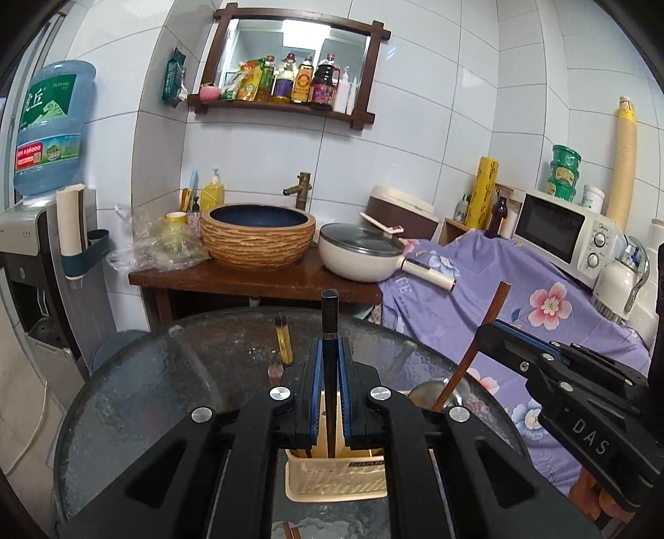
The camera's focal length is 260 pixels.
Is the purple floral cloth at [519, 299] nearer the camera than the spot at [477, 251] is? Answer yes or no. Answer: yes
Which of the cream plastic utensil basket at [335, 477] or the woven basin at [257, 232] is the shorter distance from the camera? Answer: the cream plastic utensil basket
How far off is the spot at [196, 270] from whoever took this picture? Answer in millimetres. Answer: 682 millimeters
